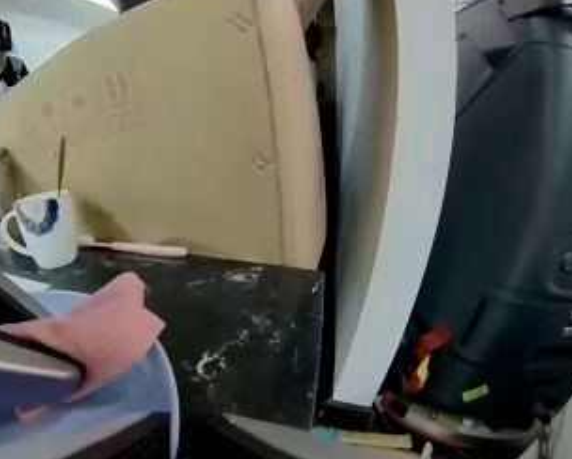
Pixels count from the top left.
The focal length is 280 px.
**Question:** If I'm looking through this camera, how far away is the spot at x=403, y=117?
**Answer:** 46.0 centimetres

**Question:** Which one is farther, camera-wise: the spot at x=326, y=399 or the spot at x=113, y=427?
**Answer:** the spot at x=326, y=399

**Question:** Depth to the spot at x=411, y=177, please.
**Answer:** 48.7 centimetres

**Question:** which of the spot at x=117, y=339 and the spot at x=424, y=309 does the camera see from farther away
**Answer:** the spot at x=424, y=309

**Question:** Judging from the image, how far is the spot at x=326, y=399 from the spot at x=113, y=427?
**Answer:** 72.0 centimetres

